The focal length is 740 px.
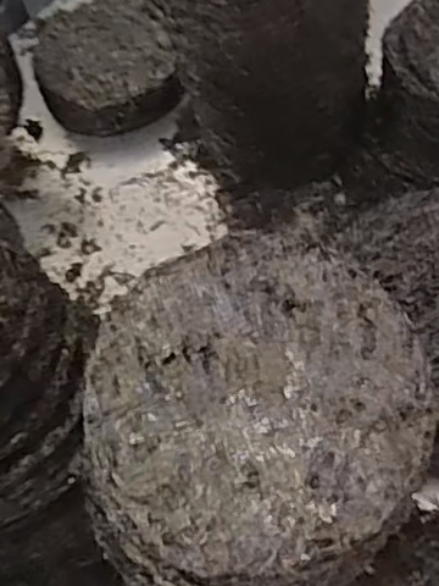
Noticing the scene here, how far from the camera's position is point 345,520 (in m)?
0.406

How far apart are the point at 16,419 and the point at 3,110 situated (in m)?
0.442

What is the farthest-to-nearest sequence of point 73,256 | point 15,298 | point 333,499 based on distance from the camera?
point 73,256 → point 15,298 → point 333,499

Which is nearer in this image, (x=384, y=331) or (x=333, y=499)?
(x=333, y=499)

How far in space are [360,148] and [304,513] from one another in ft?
1.813

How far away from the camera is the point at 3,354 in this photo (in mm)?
499

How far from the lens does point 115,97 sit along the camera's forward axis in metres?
0.920

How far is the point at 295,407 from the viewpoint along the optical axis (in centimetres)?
43.9

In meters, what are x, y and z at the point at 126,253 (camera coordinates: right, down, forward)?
(-0.109, -0.049, 0.884)

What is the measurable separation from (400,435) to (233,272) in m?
0.142

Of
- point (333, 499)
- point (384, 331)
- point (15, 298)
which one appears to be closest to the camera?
point (333, 499)

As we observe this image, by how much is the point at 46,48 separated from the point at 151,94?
0.172 meters

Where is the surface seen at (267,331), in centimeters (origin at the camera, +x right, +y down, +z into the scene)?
(3.0, 2.3, 45.8)

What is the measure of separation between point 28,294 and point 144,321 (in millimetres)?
111

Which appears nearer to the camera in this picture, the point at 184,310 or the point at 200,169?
the point at 184,310

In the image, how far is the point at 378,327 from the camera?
456 mm

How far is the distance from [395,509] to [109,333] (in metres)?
0.193

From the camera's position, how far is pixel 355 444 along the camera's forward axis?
1.397 feet

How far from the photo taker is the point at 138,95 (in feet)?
3.015

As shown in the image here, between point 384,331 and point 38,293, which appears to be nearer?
point 384,331

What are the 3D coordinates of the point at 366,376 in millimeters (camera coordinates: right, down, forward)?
(88, 49, 445)

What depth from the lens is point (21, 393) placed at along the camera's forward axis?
0.550m

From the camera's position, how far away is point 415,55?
0.760 meters
